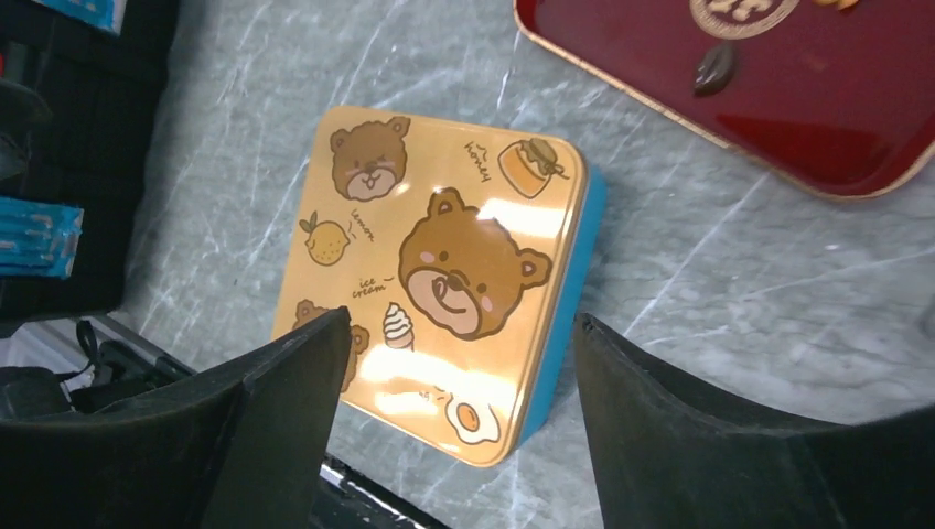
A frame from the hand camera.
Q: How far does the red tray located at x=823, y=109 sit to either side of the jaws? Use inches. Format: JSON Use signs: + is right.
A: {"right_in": 7.4}
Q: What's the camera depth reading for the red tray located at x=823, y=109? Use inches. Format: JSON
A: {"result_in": 9.8}
